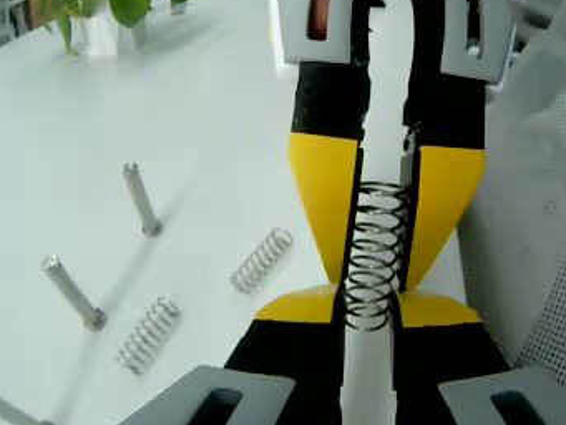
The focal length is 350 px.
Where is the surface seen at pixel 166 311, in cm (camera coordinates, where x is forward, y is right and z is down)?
(21.0, -7.5, 6.5)

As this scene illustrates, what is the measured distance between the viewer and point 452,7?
0.09 m

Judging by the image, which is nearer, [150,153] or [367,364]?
[367,364]

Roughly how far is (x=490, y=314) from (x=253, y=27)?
0.68 metres

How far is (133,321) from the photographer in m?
0.21

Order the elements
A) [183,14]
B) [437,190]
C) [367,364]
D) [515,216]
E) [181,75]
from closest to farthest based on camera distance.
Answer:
[437,190] → [367,364] → [515,216] → [181,75] → [183,14]

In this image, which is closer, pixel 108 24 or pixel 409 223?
pixel 409 223

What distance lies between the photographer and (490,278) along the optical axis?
8.43 inches

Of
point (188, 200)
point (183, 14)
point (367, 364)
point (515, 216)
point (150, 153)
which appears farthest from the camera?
point (183, 14)

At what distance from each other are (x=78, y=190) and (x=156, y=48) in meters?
0.40

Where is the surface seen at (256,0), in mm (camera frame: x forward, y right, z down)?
(895, -102, -605)

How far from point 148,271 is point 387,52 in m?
0.52

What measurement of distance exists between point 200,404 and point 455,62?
0.12 meters

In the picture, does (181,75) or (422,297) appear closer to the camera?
(422,297)

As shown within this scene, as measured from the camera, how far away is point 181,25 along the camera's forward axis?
693mm

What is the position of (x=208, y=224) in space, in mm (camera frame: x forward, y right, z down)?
(267, -57, 11)

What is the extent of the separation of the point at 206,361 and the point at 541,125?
281 millimetres

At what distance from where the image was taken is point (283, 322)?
0.304 feet

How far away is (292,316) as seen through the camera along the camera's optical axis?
0.10 m

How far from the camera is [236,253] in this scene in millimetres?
247

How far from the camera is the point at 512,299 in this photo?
19.3 centimetres

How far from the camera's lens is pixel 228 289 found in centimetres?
22.5

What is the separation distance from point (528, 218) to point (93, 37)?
70.8 centimetres
